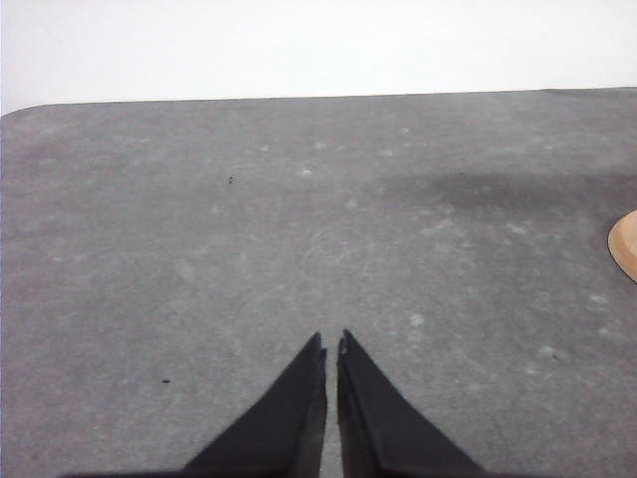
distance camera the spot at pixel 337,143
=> approx. 54.2 cm
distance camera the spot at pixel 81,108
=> approx. 66.0 cm
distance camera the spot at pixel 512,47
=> approx. 67.7 cm
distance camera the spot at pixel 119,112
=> approx. 64.5 cm
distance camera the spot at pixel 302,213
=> approx. 40.3 cm
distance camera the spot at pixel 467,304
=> approx. 30.2 cm
